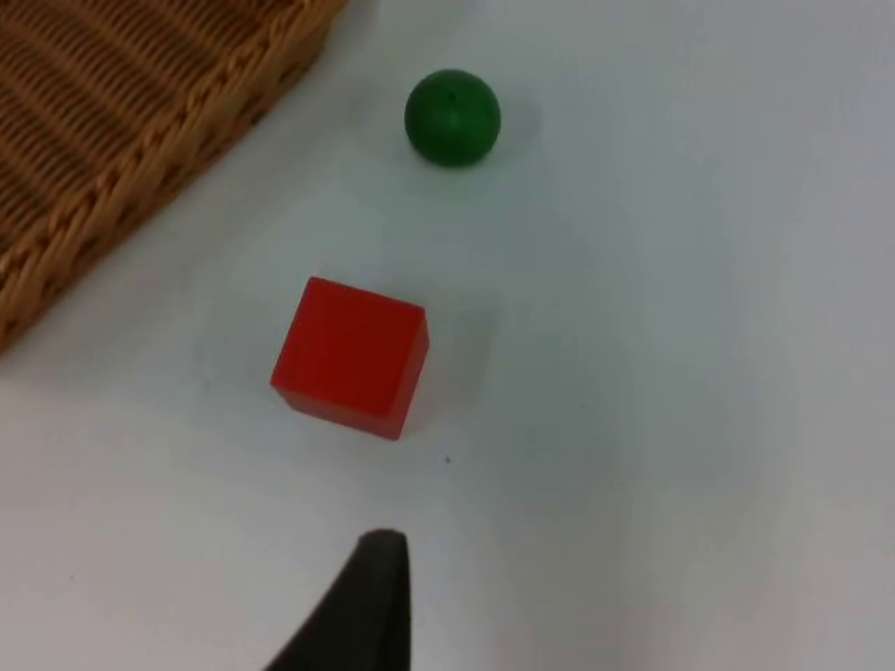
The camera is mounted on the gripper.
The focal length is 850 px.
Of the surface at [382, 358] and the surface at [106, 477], the surface at [382, 358] is higher.
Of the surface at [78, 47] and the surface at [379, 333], the surface at [78, 47] is lower.
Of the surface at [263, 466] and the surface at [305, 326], the surface at [305, 326] is higher.
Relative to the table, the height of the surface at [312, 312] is 5 centimetres.
